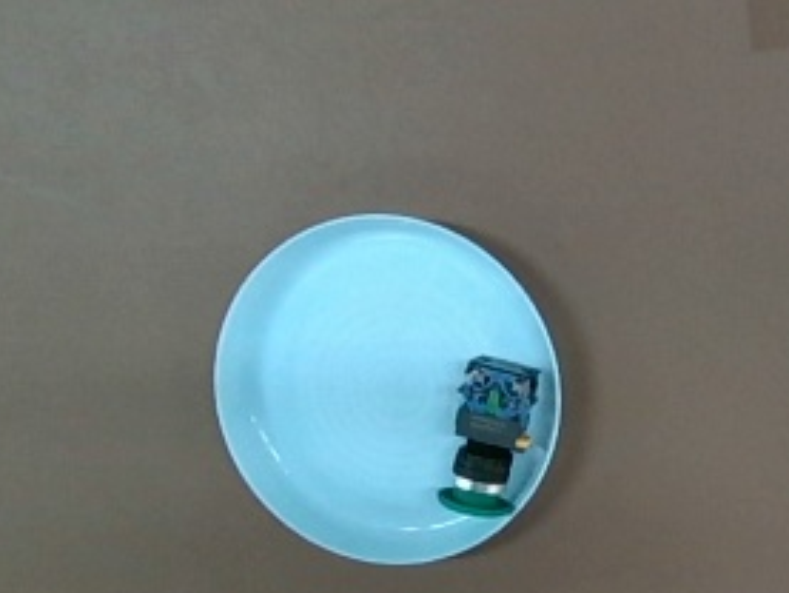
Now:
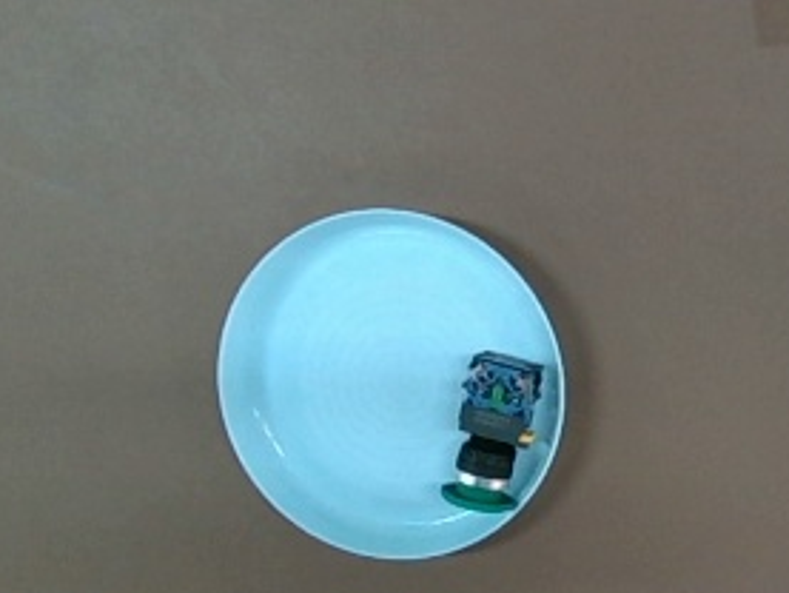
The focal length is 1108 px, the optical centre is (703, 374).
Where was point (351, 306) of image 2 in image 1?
[348, 311]
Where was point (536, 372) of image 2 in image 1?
[532, 376]
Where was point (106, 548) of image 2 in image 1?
[104, 554]
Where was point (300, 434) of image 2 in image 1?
[297, 439]
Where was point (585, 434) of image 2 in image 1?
[581, 438]
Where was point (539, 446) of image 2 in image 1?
[535, 450]
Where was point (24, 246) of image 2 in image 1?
[21, 253]
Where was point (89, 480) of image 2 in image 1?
[87, 486]
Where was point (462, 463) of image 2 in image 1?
[459, 468]
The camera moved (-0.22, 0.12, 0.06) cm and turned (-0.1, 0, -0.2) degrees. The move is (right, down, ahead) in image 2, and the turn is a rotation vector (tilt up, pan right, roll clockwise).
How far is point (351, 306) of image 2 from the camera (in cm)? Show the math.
In image 1: (348, 311)
Lens distortion: small
Corrected for the turn = (348, 311) rotated by (0.1, 0, 0.2) degrees = (348, 308)
Parallax in x = 348 - 351 = -3 px, too small to triangulate
Estimated depth ≈ 58.1 cm
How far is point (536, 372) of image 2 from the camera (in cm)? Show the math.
In image 1: (532, 376)
Lens distortion: small
Corrected for the turn = (532, 376) rotated by (0.1, 0, 0.2) degrees = (532, 373)
Parallax in x = 532 - 536 = -4 px, too small to triangulate
Estimated depth ≈ 56.2 cm
